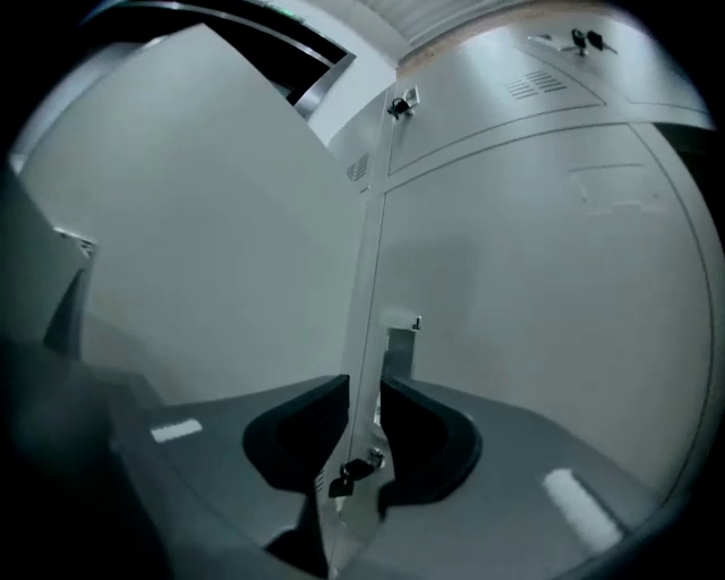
(1) Report the depth value at the spot at pixel column 440, row 228. Roughly is fine. Reply in plain English.
Solution: 0.14 meters from the camera.
(2) Report the depth value at the spot at pixel column 412, row 315. Roughly is fine. Reply in plain English.
Solution: 0.14 meters from the camera.
(3) Report the depth value at the spot at pixel column 493, row 378. Roughly is fine. Reply in plain English.
Solution: 0.08 meters from the camera.
(4) Report the depth value at the spot at pixel column 491, row 161. Roughly is fine. Reply in plain English.
Solution: 0.11 meters from the camera.
(5) Report the depth value at the spot at pixel column 518, row 246. Roughly is fine. Reply in plain English.
Solution: 0.09 meters from the camera.
(6) Report the depth value at the spot at pixel column 468, row 318. Roughly is fine. Reply in plain English.
Solution: 0.11 meters from the camera.
